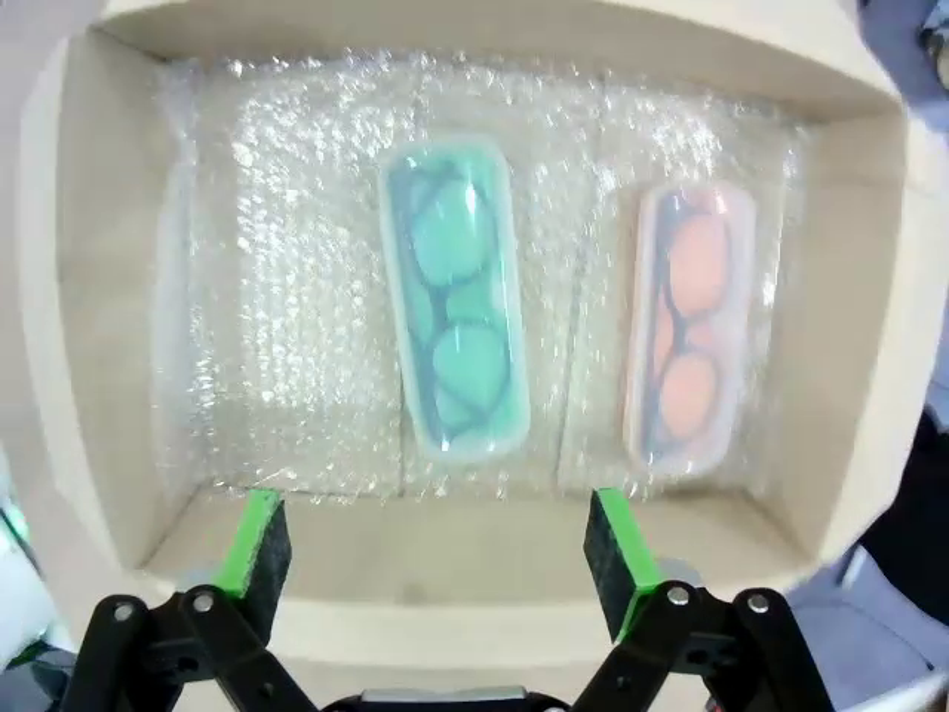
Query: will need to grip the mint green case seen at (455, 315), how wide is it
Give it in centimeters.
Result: About 6.3 centimeters
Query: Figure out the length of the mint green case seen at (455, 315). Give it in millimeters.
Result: About 169 millimeters
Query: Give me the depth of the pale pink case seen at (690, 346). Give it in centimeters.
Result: About 26.7 centimeters
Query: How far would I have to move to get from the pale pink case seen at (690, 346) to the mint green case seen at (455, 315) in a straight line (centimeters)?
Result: About 12.3 centimeters
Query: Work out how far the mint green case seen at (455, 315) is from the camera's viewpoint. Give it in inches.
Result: About 10.1 inches
